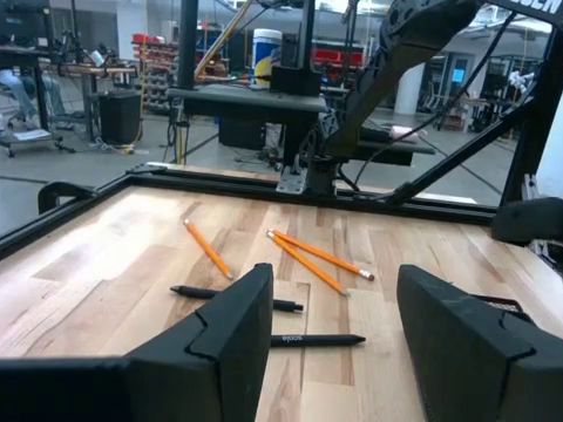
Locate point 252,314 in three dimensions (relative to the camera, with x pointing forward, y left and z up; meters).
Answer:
(0.078, 0.006, -0.021)

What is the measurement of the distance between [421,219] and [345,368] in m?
0.458

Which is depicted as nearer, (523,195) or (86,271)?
(86,271)

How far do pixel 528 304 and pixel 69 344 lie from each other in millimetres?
524

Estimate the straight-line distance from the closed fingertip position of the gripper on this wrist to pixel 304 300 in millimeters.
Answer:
353

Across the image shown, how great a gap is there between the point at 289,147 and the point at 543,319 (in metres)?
0.720

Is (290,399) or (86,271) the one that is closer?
(290,399)

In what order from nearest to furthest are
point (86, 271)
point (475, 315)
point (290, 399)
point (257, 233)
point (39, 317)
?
point (475, 315), point (290, 399), point (39, 317), point (86, 271), point (257, 233)

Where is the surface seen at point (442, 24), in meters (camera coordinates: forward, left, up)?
(0.422, -0.184, 0.213)

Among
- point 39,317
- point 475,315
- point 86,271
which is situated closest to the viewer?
point 475,315

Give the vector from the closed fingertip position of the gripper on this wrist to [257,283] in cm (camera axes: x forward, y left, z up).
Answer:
(-1.8, 2.2, 0.3)

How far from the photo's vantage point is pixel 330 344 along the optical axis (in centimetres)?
37.4

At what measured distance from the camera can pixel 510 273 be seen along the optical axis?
546mm

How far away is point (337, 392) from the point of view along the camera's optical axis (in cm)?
32.2

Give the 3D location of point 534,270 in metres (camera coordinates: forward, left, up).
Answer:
(0.566, -0.394, -0.092)

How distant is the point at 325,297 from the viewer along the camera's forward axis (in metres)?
0.460

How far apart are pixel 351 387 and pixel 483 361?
29.6 centimetres

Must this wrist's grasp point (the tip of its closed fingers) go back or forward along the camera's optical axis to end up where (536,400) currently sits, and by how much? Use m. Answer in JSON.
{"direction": "back", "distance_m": 0.058}

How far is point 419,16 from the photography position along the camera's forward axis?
0.424m

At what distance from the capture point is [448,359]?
0.247 feet

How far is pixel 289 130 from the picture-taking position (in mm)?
1016

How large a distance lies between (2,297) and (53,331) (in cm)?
8.9

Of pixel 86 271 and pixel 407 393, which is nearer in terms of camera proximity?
pixel 407 393

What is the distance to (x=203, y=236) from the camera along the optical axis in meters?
0.585

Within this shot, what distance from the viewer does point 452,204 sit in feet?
2.474

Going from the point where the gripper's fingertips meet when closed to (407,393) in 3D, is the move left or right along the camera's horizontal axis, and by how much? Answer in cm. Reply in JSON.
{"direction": "right", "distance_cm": 9.6}

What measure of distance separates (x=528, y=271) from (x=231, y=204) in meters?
0.514
